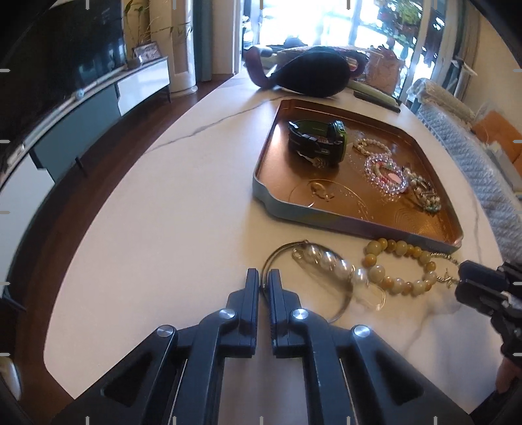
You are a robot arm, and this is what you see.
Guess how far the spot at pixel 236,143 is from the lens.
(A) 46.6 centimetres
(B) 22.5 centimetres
(B)
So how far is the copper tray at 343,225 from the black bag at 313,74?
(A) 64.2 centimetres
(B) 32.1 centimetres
(B)
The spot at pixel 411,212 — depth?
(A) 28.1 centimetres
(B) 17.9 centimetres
(B)
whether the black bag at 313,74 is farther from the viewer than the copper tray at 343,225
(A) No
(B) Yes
(B)
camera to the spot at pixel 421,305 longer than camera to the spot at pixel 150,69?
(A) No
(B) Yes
(A)
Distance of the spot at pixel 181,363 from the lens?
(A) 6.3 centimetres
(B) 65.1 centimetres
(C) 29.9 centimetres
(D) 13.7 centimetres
(A)
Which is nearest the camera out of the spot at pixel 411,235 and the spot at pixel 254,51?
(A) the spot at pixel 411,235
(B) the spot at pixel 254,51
(A)
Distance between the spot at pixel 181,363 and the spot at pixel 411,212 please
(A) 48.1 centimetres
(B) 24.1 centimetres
(B)
